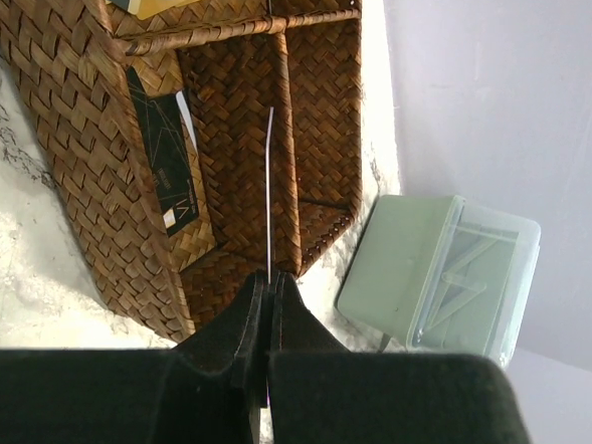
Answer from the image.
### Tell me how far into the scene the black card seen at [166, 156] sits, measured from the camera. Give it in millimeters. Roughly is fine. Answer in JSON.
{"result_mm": 244}

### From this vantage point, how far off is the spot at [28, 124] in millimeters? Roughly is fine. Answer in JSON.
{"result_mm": 179}

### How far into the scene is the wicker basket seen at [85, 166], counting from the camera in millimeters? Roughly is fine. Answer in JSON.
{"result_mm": 166}

